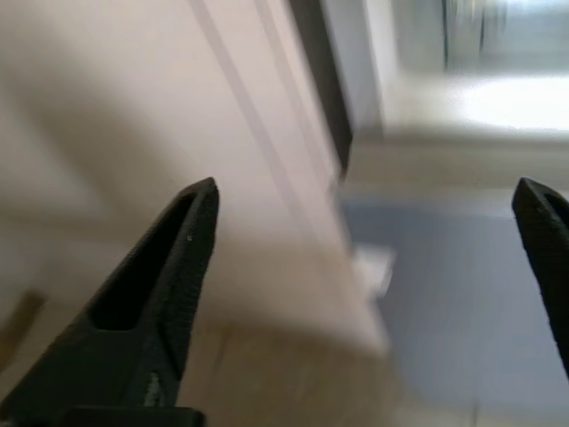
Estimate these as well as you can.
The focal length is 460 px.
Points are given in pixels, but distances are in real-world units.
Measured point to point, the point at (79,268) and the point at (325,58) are 759mm apart.
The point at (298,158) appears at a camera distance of 488mm.
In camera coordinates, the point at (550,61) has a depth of 301mm.
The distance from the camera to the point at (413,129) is 380mm.
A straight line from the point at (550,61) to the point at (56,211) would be 697mm long.
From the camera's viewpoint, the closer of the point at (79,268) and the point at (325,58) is the point at (325,58).
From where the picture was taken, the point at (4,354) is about 1284mm away.
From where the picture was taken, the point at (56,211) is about 743mm away.
